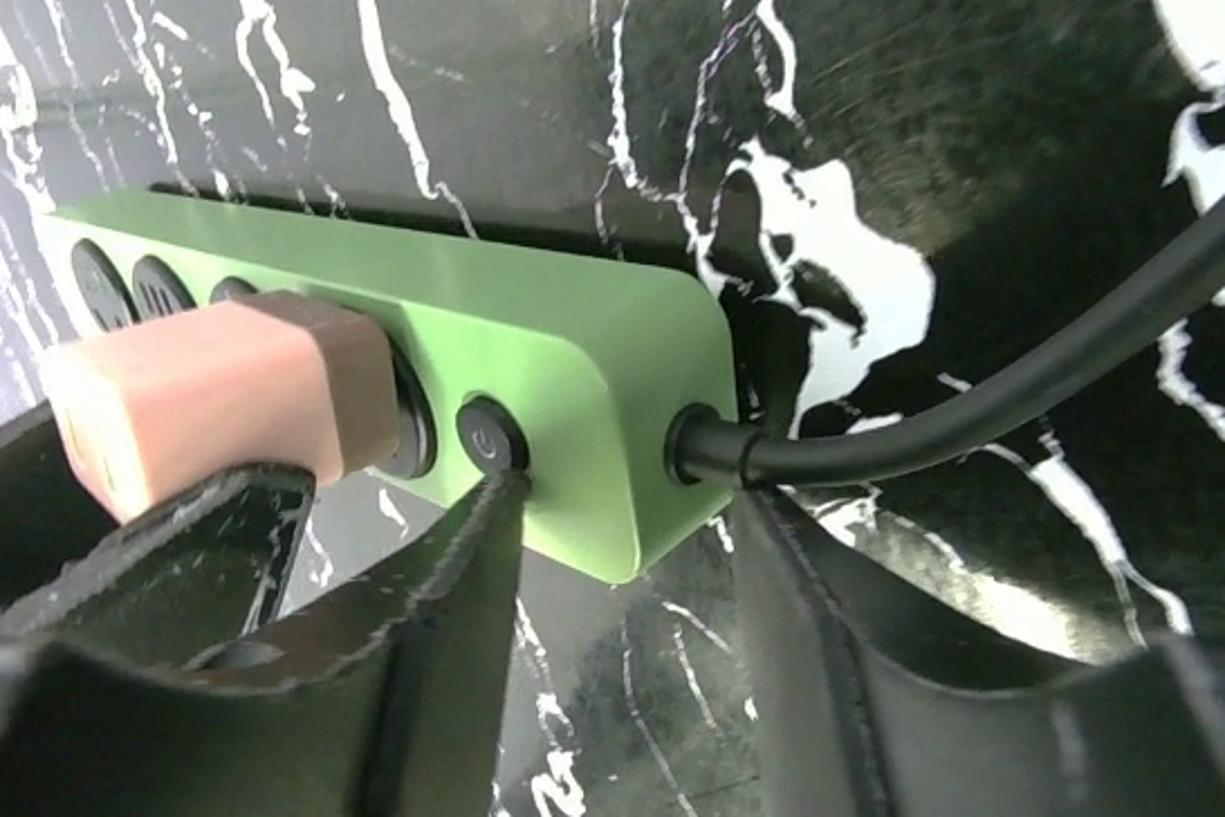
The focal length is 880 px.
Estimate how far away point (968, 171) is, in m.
0.12
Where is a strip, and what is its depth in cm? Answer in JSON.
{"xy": [582, 387], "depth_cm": 12.6}
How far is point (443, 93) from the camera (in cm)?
17.9
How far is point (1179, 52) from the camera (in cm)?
9.7
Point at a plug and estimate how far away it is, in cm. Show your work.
Position in the image: (214, 398)
Edges: (61, 430), (392, 371)
Apparent size = √((392 - 61)² + (430 - 371)²) = 336 px
Physical size ≈ 5.2 cm
Distance from the camera = focal length · physical size / apparent size = 880 · 5.2 / 336 = 13.6 cm
